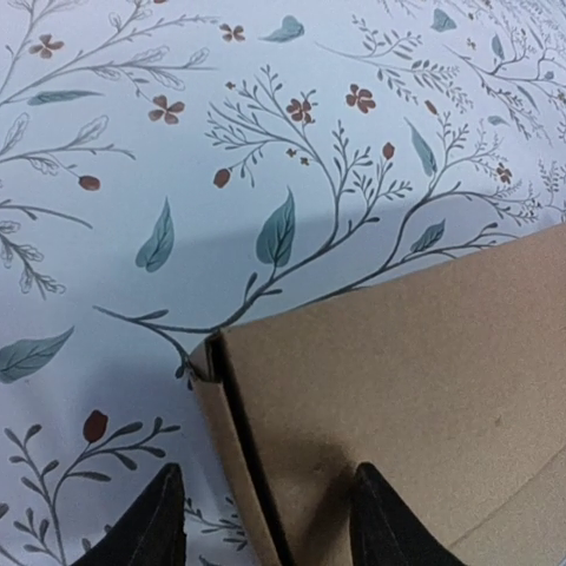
How far to go forward till I'm level with the box at (x=426, y=366)?
[A] 3.5 cm
[B] 5.0 cm
[C] 2.5 cm
-> C
What lateral and vertical jog brings the TCP onto the line toward the box at (x=426, y=366)?
[A] right 4.5 cm, up 1.9 cm
[B] left 4.5 cm, up 1.9 cm
-> A
